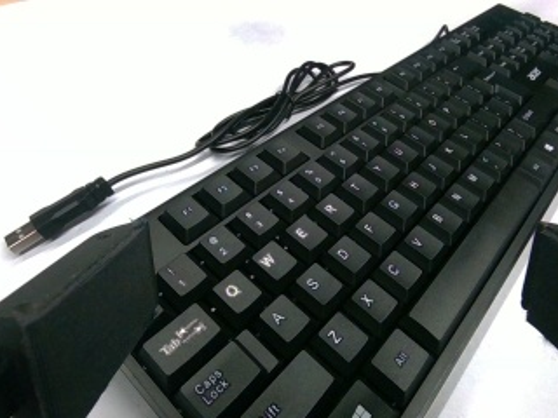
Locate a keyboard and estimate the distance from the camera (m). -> (372, 235), 0.159 metres
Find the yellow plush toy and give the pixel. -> This photo doesn't show any yellow plush toy.
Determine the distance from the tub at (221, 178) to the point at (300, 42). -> I don't see the tub anywhere in the frame.
